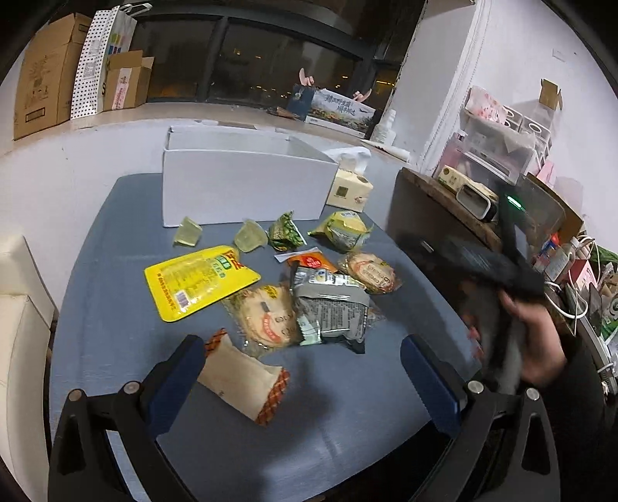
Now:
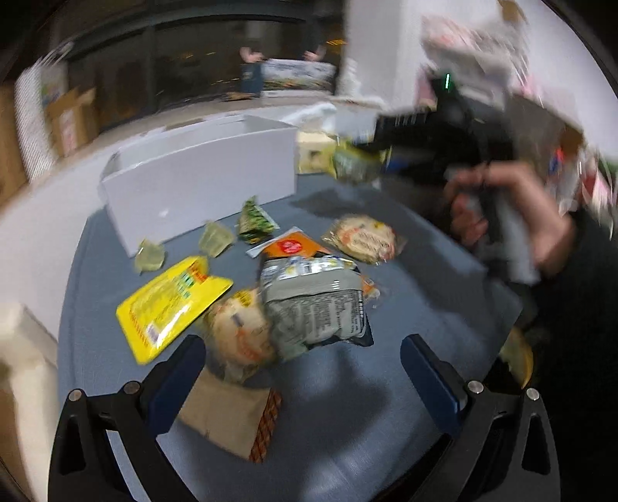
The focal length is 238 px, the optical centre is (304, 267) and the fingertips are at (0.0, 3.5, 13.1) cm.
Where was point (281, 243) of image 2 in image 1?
[305, 257]
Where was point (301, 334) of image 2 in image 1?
[318, 327]
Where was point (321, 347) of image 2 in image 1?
[327, 343]
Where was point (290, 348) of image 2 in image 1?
[309, 336]
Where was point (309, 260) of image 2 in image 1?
[334, 275]
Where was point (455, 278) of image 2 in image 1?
[438, 320]
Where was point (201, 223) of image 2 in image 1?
[241, 219]
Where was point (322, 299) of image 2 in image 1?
[338, 305]
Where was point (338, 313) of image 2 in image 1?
[349, 319]
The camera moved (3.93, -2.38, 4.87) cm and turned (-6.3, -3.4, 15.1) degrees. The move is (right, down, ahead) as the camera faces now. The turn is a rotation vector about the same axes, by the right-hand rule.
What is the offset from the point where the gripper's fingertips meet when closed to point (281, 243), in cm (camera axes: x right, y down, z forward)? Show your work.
In image 1: (305, 257)
Lens distortion: small
With the camera's turn undone = (305, 257) rotated by (6.3, 3.4, -15.1) degrees = (313, 229)
Disparity in x = 313 - 281 = 32 px
Pixels from centre = 313 - 304 = 9 px
Depth = (focal length * move right - pixels from centre * move ahead) / disparity = (238 * 3.93 - 9 * 4.87) / 32 = (935.34 - 43.83) / 32 = 891.51 / 32 = 27.9 cm
Right of the camera = (x - centre x) * depth / focal length = (281 - 304) * 27.9 / 238 = -2.7 cm
Down from the camera = (y - centre y) * depth / focal length = (243 - 267) * 27.9 / 238 = -2.8 cm
Offset = (right, down, depth) - fingertips = (-2.7, -2.8, 27.9) - (0.0, 3.5, 13.1) = (-2.7, -6.3, 14.8) cm
Between the fingers? no
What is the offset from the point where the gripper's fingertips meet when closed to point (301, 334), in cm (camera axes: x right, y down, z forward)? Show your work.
In image 1: (318, 327)
Lens distortion: small
With the camera's turn undone = (318, 327) rotated by (6.3, 3.4, -15.1) degrees = (343, 293)
Disparity in x = 343 - 301 = 42 px
Pixels from centre = 343 - 304 = 39 px
Depth = (focal length * move right - pixels from centre * move ahead) / disparity = (238 * 3.93 - 39 * 4.87) / 42 = (935.34 - 189.93) / 42 = 745.41 / 42 = 17.7 cm
Right of the camera = (x - centre x) * depth / focal length = (301 - 304) * 17.7 / 238 = -0.2 cm
Down from the camera = (y - centre y) * depth / focal length = (334 - 267) * 17.7 / 238 = 5.0 cm
Offset = (right, down, depth) - fingertips = (-0.2, 5.0, 17.7) - (0.0, 3.5, 13.1) = (-0.2, 1.5, 4.6) cm
Between the fingers? no
